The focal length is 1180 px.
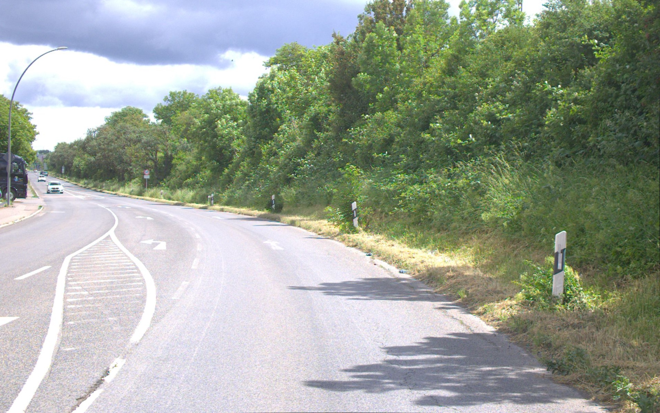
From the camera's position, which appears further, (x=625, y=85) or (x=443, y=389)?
(x=625, y=85)

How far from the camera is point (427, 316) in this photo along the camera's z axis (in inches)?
558

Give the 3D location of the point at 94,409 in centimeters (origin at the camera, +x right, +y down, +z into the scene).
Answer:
(-159, 140, 803)

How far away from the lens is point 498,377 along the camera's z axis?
965 centimetres

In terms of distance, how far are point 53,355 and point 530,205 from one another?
11.5m

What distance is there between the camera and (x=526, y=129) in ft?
86.1

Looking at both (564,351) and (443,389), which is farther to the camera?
(564,351)

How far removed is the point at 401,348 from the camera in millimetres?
11463

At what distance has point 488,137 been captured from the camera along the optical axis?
28.3 m

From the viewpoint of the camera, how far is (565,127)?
77.6 ft

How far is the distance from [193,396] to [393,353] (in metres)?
2.88

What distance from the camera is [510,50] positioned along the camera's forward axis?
3221 cm

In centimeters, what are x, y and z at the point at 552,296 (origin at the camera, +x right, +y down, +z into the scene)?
(254, 105, 1330)

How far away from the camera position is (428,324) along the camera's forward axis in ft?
43.8

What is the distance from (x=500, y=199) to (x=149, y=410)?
1639cm

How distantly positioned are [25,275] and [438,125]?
796 inches

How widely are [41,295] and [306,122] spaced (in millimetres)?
55443

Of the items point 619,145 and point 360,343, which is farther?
point 619,145

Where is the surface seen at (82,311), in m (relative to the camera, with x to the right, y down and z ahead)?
(-2.96, 1.30, 14.23)

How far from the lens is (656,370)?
29.9 ft

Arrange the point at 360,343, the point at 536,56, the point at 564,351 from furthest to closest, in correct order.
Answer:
the point at 536,56
the point at 360,343
the point at 564,351

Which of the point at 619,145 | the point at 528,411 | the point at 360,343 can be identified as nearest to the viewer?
the point at 528,411

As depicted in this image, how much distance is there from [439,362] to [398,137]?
3156cm
